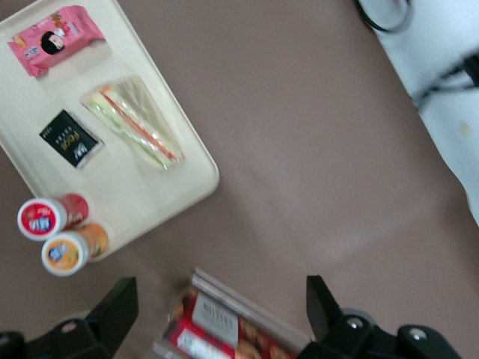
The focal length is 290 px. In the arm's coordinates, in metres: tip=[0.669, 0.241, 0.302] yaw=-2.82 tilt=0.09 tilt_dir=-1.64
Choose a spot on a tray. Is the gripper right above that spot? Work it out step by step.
Tray: at (133, 196)
Going straight down, the gripper lands at: (231, 203)
Offset right in the picture: about -0.156 m
Offset up in the picture: about 0.015 m
Picture right, in the arm's axes = (cos(yaw), sin(yaw)) = (cos(-2.82), sin(-2.82)) = (-0.949, -0.316)
Picture up, in the arm's axes = (-sin(yaw), cos(yaw)) = (0.316, -0.949)
Move = offset right * picture right + offset up * picture up = -0.156 * (-0.949, -0.316) + 0.015 * (0.316, -0.949) = (0.153, 0.035) m
Target = tip + move = (0.669, 0.241) + (0.153, 0.035) = (0.822, 0.276) m
Distance to move = sqrt(0.153^2 + 0.035^2) = 0.157 m
Lined up (within 0.02 m)? 0.157 >= 0.02, so no
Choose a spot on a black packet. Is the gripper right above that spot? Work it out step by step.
Black packet: at (65, 134)
Going straight down, the gripper lands at: (231, 203)
Offset right in the picture: about -0.242 m
Offset up in the picture: about 0.112 m
Picture right, in the arm's axes = (cos(yaw), sin(yaw)) = (cos(-2.82), sin(-2.82)) = (-0.949, -0.316)
Picture up, in the arm's axes = (-sin(yaw), cos(yaw)) = (0.316, -0.949)
Move = offset right * picture right + offset up * picture up = -0.242 * (-0.949, -0.316) + 0.112 * (0.316, -0.949) = (0.265, -0.030) m
Target = tip + move = (0.669, 0.241) + (0.265, -0.030) = (0.934, 0.211) m
Distance to move = sqrt(0.265^2 + (-0.030)^2) = 0.267 m
Lined up (within 0.02 m)? 0.267 >= 0.02, so no
